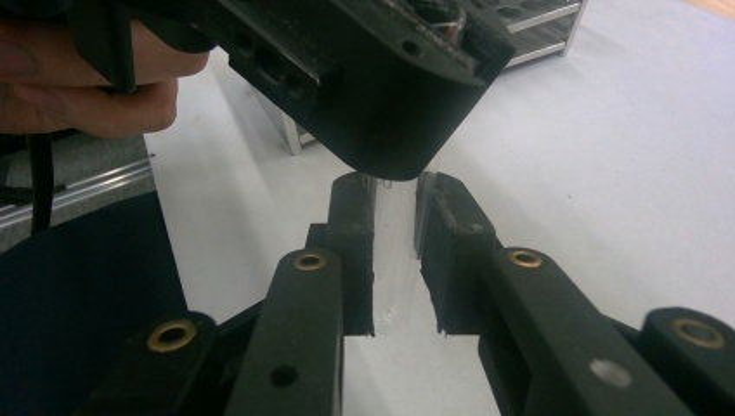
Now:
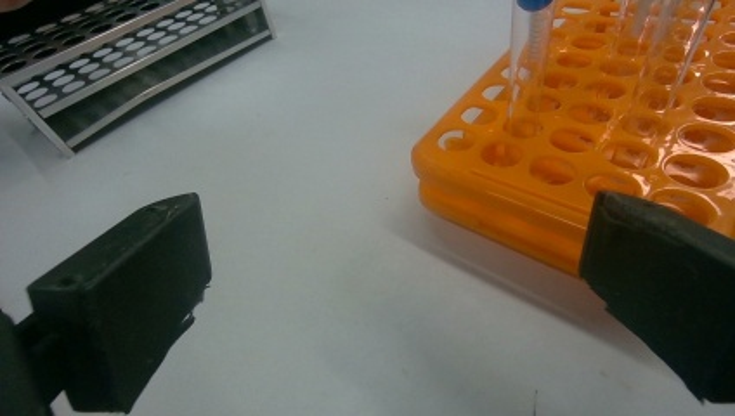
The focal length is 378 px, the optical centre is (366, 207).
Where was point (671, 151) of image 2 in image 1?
out of view
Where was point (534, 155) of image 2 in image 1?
out of view
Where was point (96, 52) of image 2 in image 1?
hidden
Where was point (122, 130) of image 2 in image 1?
hidden
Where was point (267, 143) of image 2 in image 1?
[597, 264]
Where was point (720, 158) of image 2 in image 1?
out of view
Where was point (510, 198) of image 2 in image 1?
out of view
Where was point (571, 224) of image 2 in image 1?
out of view
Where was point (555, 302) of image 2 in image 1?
out of view
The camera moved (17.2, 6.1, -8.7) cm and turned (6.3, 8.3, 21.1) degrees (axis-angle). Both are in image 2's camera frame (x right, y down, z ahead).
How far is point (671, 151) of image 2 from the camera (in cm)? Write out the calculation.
Match in image 1: out of view, so can't triangulate
Estimated depth ≈ 15.1 cm
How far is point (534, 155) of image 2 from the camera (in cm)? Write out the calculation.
Match in image 1: out of view, so can't triangulate
Estimated depth ≈ 16.3 cm
